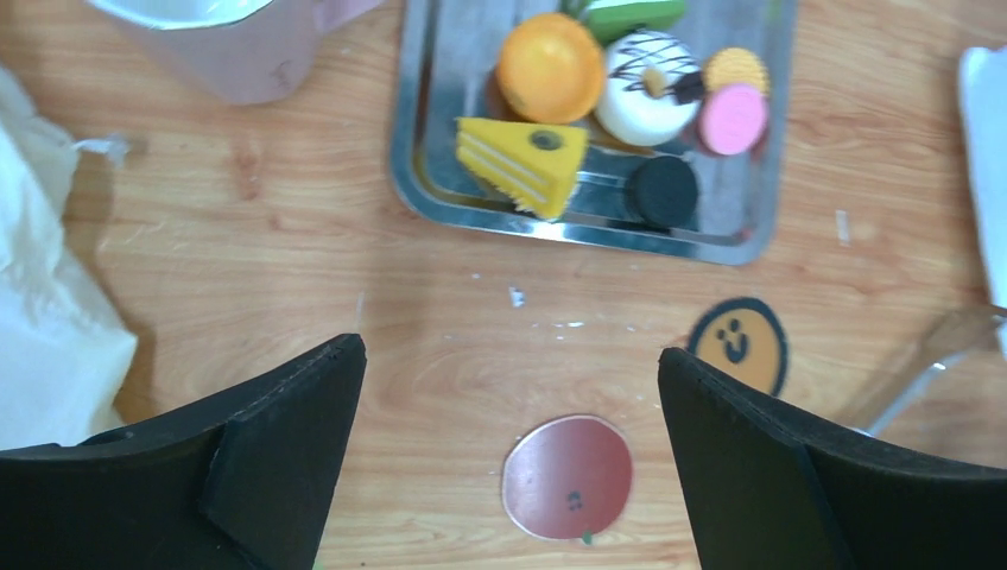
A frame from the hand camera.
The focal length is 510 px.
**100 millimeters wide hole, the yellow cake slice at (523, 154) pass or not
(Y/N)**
Y

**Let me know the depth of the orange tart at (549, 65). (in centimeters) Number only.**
29.0

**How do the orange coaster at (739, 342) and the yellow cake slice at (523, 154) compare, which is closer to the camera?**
yellow cake slice

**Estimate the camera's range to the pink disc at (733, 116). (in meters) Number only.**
0.334

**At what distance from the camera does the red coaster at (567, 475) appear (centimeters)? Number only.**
32.4

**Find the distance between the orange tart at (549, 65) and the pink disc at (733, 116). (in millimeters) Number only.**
132

